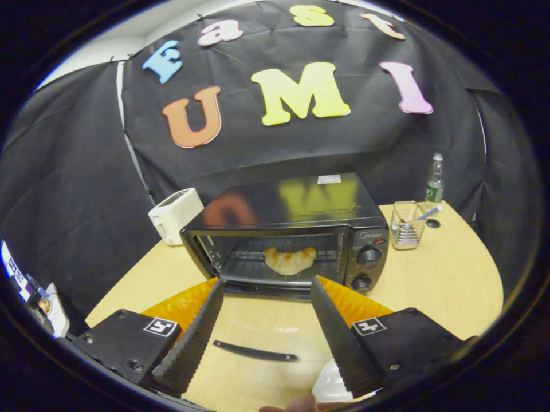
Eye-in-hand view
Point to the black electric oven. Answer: <298, 213>
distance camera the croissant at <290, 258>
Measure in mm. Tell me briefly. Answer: From the viewpoint of this photo, the croissant at <290, 258> is 334 mm away.
